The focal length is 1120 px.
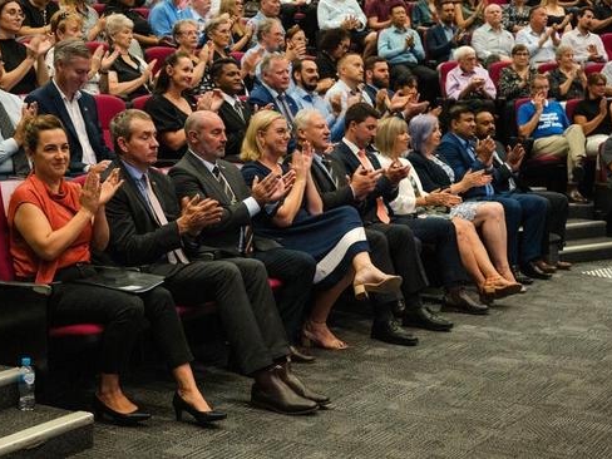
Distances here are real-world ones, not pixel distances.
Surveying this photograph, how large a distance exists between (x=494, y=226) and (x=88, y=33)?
2.65 meters

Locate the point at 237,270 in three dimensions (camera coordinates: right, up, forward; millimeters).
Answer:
(-235, -140, 3847)

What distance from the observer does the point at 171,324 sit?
361cm

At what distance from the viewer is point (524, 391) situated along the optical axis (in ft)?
13.5

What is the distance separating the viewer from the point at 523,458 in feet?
11.2

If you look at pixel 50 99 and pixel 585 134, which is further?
pixel 585 134

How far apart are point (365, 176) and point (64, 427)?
207cm

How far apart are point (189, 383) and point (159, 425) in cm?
17

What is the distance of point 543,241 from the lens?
20.8ft

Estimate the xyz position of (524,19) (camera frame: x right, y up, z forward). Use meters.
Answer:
(1.88, 1.81, 9.66)

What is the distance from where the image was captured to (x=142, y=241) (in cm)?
378

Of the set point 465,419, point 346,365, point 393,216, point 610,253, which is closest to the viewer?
point 465,419

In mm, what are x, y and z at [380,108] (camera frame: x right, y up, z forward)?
(449, 728, 6748)

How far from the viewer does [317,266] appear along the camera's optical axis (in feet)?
15.2

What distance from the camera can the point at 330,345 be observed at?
4.71 metres

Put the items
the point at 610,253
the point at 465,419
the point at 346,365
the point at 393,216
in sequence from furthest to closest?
1. the point at 610,253
2. the point at 393,216
3. the point at 346,365
4. the point at 465,419

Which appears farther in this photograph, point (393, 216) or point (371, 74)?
point (371, 74)

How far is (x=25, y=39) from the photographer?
6.04 m

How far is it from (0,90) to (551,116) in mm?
4186

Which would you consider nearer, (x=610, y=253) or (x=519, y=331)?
(x=519, y=331)

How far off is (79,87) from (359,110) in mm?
1288

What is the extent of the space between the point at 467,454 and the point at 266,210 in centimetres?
153

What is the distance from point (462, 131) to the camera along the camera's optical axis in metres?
6.05
